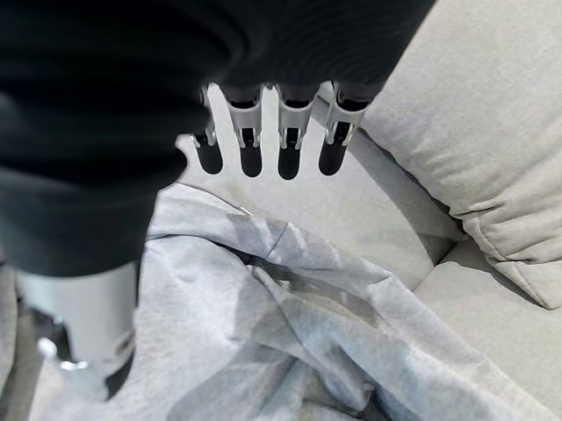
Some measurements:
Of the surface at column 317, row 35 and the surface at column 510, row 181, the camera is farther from the surface at column 510, row 181.
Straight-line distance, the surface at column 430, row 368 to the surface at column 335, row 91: 4.4 inches.
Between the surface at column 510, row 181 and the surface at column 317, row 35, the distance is 12.3 inches.
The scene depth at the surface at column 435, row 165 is 11.9 inches.
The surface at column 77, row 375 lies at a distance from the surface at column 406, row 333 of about 6.8 inches.
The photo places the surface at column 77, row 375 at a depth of 2.5 inches.
